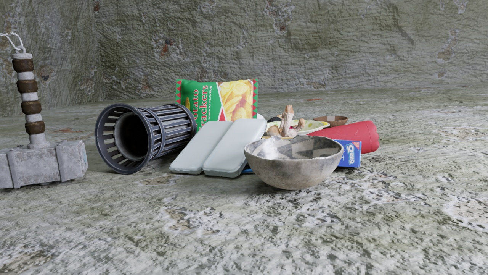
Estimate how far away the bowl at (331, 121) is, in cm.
121.1
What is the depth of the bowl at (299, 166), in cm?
64.7
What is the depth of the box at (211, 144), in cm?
83.0
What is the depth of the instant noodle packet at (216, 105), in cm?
106.0
